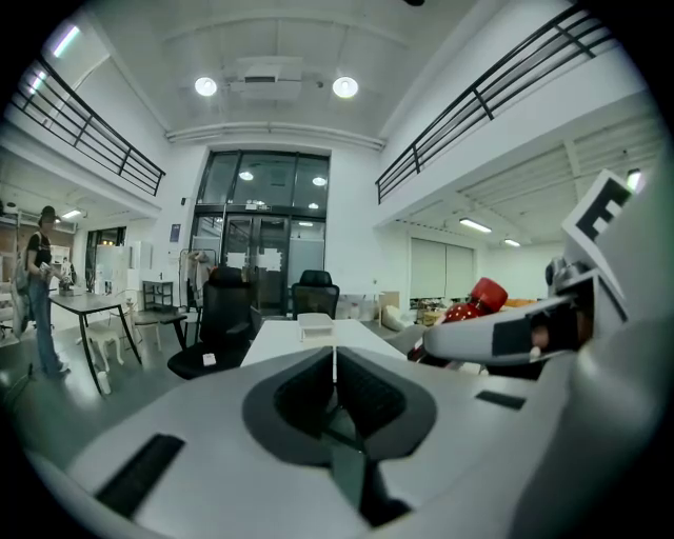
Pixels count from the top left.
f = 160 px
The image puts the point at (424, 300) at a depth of 14 ft.
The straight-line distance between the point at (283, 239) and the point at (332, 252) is 4 ft.
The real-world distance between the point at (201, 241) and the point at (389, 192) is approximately 15 ft.
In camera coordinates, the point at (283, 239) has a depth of 12 ft.
